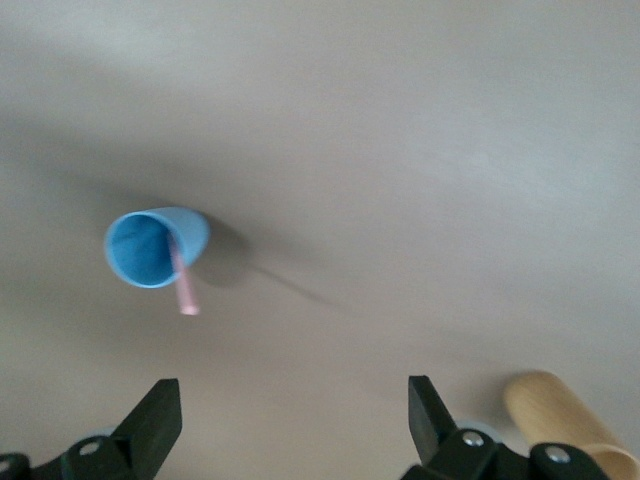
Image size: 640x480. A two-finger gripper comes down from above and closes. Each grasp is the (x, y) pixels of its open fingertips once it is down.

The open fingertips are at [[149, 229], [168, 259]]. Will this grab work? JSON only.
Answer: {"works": false, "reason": "misses"}

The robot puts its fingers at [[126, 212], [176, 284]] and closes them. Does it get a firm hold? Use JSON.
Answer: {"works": true}

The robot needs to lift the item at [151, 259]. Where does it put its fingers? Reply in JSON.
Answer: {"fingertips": [[131, 207], [179, 283]]}

